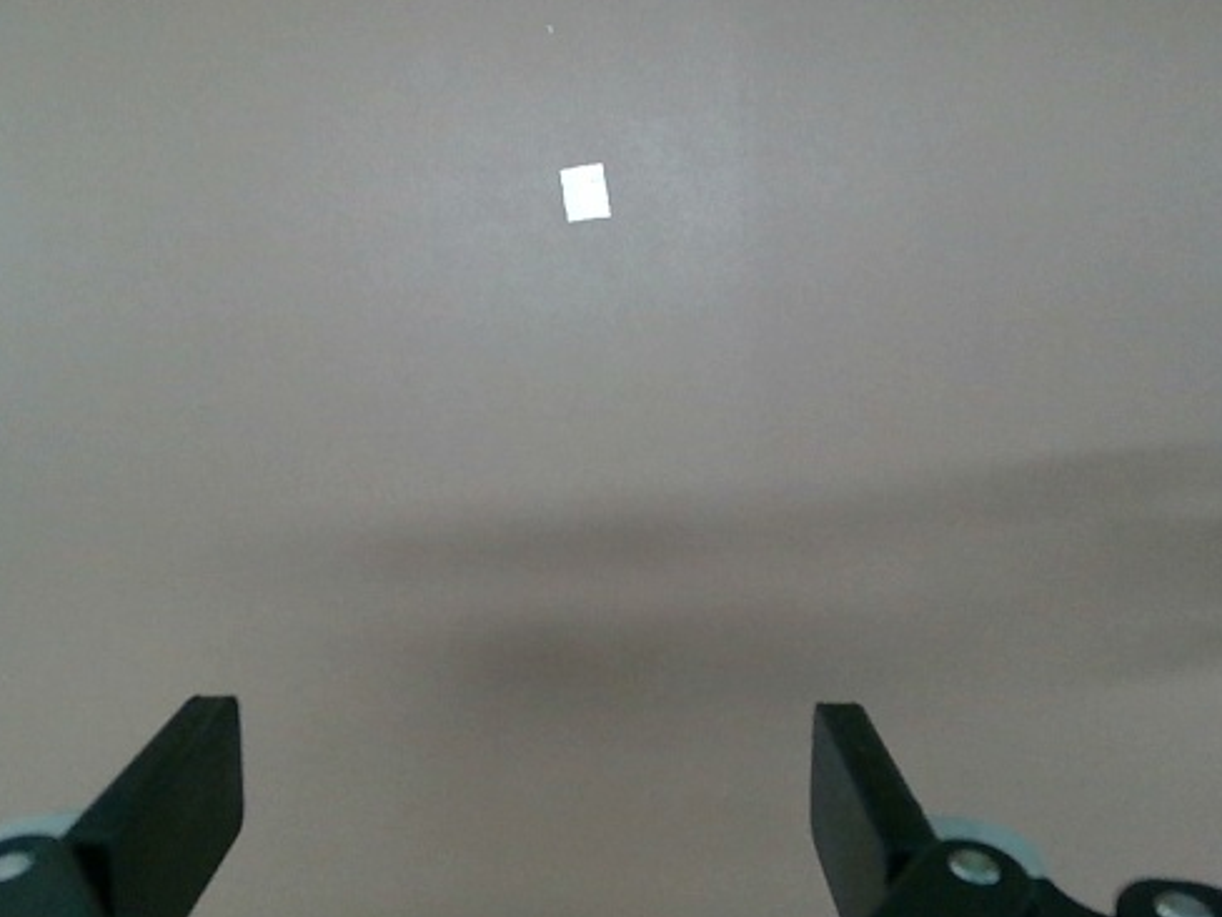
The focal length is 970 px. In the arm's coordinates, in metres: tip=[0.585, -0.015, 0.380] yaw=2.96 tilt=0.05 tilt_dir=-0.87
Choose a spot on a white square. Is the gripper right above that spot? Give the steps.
White square: at (584, 194)
Where the gripper would land: (600, 424)
Gap right in the picture ≈ -0.006 m
Gap up in the picture ≈ 0.130 m
Picture right, in the arm's axes = (cos(yaw), sin(yaw)) = (cos(2.96), sin(2.96)) = (-0.984, 0.181)
Picture up, in the arm's axes = (-sin(yaw), cos(yaw)) = (-0.181, -0.984)
Move = gap right × picture right + gap up × picture up = -0.006 × (-0.984, 0.181) + 0.130 × (-0.181, -0.984) = (-0.018, -0.129) m
New position = tip + move = (0.585, -0.015) + (-0.018, -0.129) = (0.567, -0.144) m
Length of the move = √((-0.018)² + (-0.129)²) = 0.130 m
Lined up (within 0.02 m)? 0.130 ≥ 0.02, so no
